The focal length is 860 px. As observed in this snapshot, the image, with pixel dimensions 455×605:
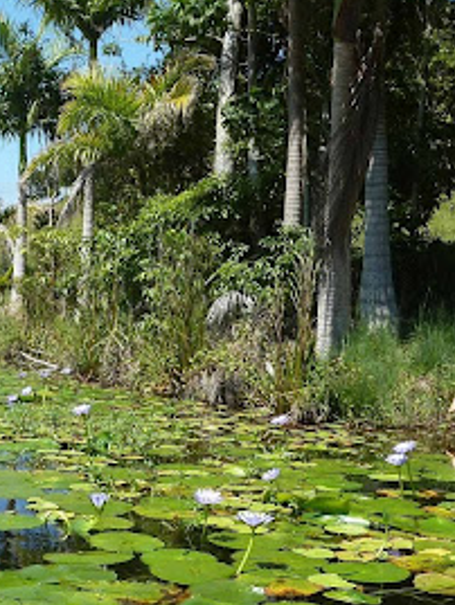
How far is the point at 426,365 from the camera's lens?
813 cm

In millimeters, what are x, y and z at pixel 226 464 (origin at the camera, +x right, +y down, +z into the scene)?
(-10, 923, 4881)

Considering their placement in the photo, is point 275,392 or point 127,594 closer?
point 127,594

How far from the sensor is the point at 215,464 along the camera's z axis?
4.86 metres

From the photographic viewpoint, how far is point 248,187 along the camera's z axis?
1181 centimetres

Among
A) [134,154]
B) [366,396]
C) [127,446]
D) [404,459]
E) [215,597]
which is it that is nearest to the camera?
[215,597]

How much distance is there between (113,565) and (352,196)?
5.93m

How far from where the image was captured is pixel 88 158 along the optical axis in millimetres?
13120

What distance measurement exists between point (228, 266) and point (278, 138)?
2.98 m

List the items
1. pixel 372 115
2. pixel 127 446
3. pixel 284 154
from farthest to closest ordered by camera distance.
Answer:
pixel 284 154, pixel 372 115, pixel 127 446

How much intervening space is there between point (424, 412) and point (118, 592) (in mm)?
5297

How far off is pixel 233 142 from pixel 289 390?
5.85m

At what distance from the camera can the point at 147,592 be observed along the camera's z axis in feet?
8.68

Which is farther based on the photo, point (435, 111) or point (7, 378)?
point (435, 111)

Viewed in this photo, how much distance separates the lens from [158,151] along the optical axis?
14.9 meters

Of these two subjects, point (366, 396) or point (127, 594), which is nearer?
point (127, 594)

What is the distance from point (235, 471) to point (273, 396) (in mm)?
2842

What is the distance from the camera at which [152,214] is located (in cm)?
1129

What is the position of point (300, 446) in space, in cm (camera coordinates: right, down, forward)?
(48, 96, 578)

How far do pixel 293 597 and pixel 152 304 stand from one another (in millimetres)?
7314

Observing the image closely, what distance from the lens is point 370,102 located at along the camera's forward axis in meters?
8.77

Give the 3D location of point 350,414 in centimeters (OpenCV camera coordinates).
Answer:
(101, 95, 735)

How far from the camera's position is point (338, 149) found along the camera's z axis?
8384 mm
